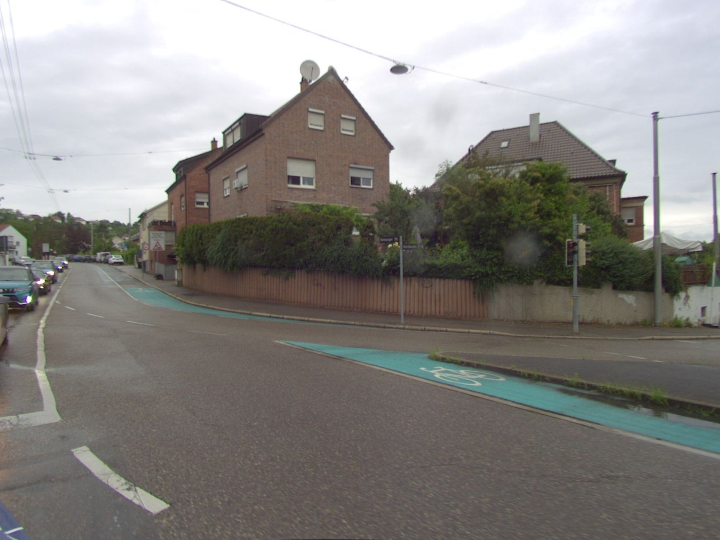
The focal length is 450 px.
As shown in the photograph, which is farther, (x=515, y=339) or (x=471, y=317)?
(x=471, y=317)

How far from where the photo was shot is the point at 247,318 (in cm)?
1717

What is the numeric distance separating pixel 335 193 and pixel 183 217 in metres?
18.5

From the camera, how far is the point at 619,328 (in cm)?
1838

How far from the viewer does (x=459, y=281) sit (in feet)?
61.3

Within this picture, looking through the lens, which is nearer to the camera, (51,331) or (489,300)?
(51,331)

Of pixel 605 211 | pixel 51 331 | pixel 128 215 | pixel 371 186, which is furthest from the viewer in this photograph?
pixel 128 215

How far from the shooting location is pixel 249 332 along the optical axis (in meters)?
12.7

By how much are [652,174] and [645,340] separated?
8.26 metres

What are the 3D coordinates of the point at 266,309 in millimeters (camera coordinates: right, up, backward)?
(-4142, -1703, -19629)

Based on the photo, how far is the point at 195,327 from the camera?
44.6 ft

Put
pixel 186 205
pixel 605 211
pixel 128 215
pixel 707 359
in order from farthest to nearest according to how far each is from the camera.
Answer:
pixel 128 215 > pixel 186 205 > pixel 605 211 > pixel 707 359

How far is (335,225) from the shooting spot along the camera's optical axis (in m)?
19.5

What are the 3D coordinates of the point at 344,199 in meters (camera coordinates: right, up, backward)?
(-0.99, 4.15, -27.07)

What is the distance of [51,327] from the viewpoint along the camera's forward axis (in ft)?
40.9

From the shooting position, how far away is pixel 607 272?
19.0 metres

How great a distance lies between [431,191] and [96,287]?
86.7ft

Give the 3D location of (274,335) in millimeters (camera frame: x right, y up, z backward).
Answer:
(-2330, -1727, -12040)

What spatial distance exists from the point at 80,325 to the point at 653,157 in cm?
2280

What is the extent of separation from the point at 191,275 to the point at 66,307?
8936mm

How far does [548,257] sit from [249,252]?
521 inches

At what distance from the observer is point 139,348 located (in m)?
9.02

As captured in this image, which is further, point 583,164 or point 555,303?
point 583,164
